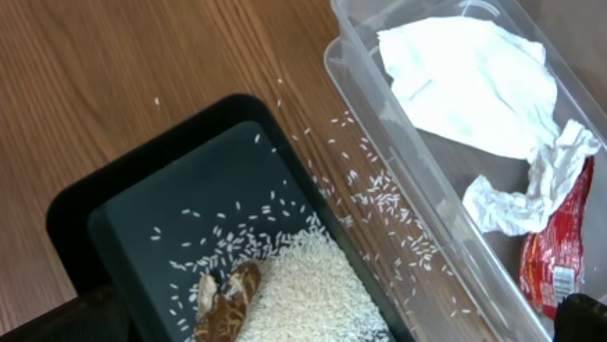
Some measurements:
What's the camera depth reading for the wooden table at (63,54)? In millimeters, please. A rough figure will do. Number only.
427

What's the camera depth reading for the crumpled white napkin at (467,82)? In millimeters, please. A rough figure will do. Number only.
377

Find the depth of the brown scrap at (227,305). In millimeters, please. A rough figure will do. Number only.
351

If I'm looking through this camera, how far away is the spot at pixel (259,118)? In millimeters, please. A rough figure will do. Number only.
397

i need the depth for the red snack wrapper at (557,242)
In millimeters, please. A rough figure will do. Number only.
345

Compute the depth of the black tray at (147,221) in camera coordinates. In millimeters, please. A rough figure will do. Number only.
387

